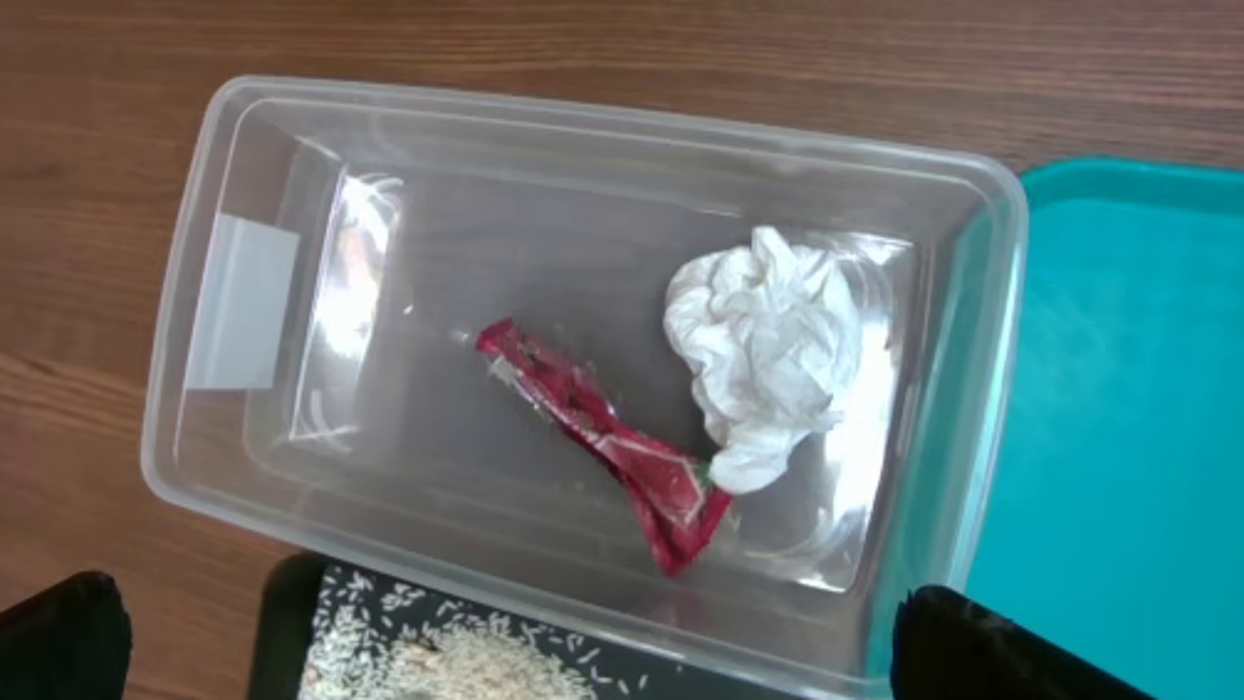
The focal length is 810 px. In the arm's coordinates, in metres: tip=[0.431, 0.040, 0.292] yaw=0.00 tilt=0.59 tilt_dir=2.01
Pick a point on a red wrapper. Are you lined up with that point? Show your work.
Red wrapper: pixel (678, 503)
Spot straight below the gripper: (680, 453)
Error right in the picture ≈ -0.001 m
Error up in the picture ≈ -0.021 m
Picture right, in the arm's axes = (cos(yaw), sin(yaw)) = (cos(0.00), sin(0.00)) = (1.000, 0.000)
Picture up, in the arm's axes = (-sin(yaw), cos(yaw)) = (0.000, 1.000)
Move = error right × picture right + error up × picture up = -0.001 × (1.000, 0.000) + (-0.021) × (0.000, 1.000) = (-0.001, -0.021) m
Goal = tip + move = (0.431, 0.040) + (-0.001, -0.021) = (0.430, 0.019) m
Length of the move = √((-0.001)² + (-0.021)²) = 0.021 m
Lined up (within 0.02 m)? 0.021 ≥ 0.02, so no
